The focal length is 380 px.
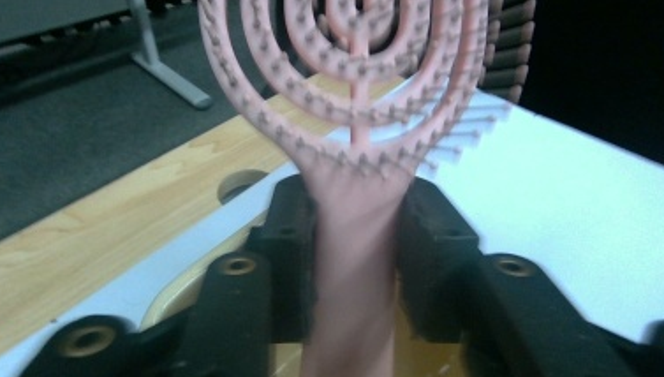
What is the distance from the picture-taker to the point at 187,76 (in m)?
1.57

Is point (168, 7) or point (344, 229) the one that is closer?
point (344, 229)

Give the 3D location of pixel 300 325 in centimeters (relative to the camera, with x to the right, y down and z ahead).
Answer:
(-0.7, 2.8, 7.8)

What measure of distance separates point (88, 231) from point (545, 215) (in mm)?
331

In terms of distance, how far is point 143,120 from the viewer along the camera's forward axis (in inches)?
53.01

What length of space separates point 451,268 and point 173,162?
297mm

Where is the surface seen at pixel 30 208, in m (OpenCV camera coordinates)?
(-0.851, 0.057, 1.039)

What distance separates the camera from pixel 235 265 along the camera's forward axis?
72 millimetres

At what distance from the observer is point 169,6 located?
1956 mm

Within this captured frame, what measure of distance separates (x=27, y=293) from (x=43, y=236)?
4.5 cm

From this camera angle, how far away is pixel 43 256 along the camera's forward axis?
0.813ft

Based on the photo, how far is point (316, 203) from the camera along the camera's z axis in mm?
88

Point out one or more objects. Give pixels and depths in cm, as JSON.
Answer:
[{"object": "pink hairbrush", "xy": [353, 247], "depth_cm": 9.0}]

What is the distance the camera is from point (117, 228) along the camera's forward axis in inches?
10.60

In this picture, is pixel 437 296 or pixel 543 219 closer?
pixel 437 296

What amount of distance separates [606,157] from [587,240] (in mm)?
113

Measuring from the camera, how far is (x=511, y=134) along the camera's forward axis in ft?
1.17

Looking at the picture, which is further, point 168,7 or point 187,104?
point 168,7
